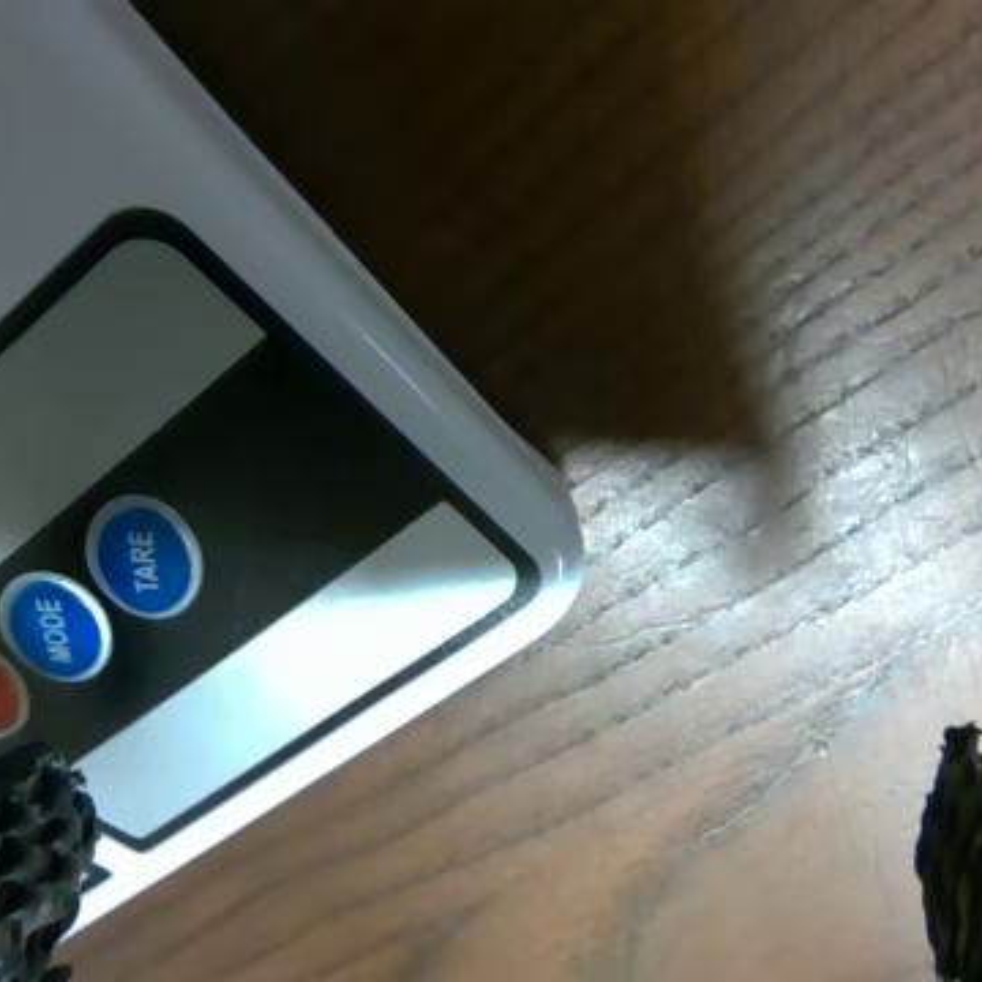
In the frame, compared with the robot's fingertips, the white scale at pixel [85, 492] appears higher.
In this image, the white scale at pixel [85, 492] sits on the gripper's left.
